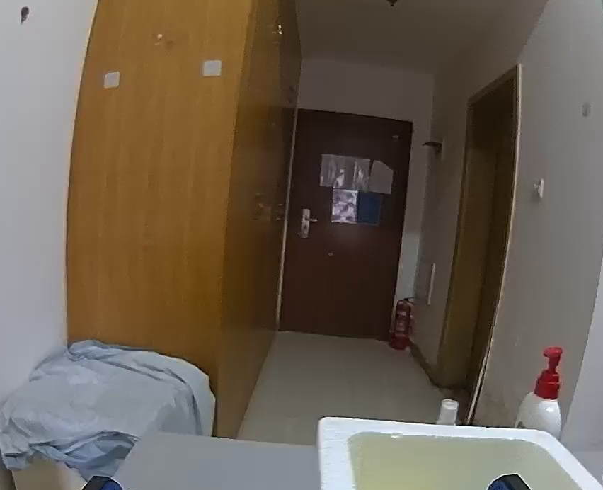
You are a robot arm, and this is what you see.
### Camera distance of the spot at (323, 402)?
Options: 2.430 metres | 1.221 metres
2.430 metres

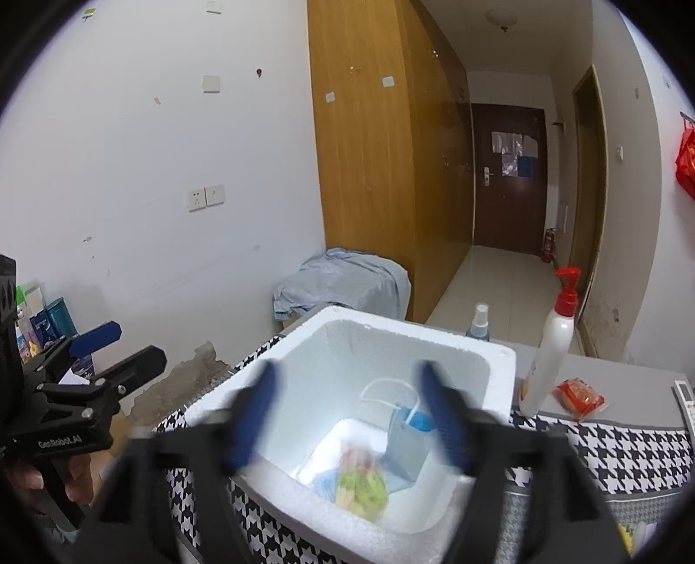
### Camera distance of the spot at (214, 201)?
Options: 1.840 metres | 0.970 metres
0.970 metres

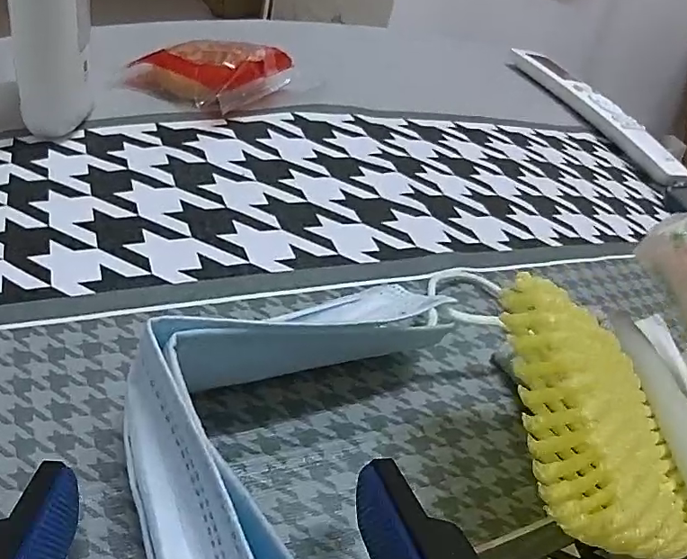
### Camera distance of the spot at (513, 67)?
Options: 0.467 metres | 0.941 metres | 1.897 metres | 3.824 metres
0.467 metres

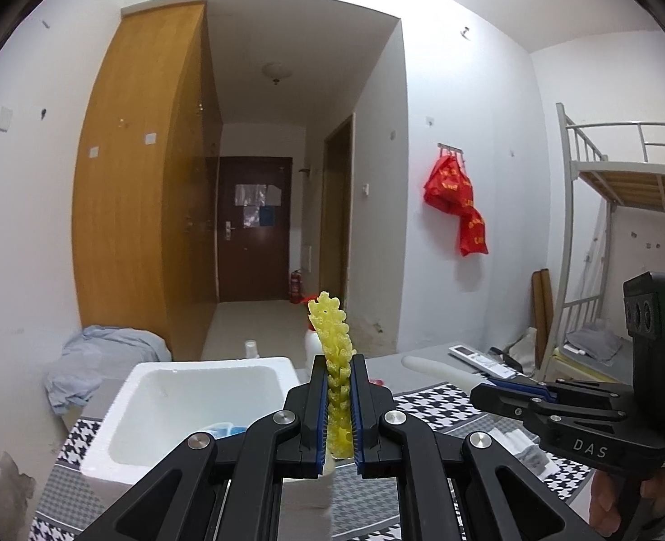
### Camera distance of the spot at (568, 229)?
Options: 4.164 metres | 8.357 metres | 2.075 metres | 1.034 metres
1.034 metres

